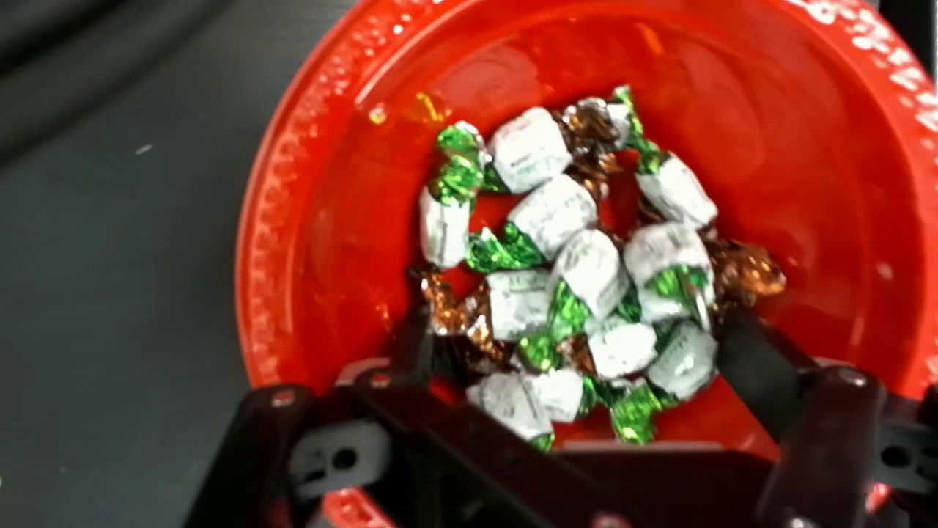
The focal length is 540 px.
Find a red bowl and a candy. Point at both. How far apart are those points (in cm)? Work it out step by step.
Red bowl: pixel (783, 86), depth ≈ 14.1 cm
Candy: pixel (555, 211), depth ≈ 15.4 cm
Offset across the image ≈ 6.6 cm
Depth offset = 15.4 − 14.1 = 1.3 cm
Distance = √(offset across the image² + depth offset²) = √(6.6² + 1.3²) = 6.7 cm
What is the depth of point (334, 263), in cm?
13.5
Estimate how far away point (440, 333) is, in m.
0.155
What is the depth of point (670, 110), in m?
0.158
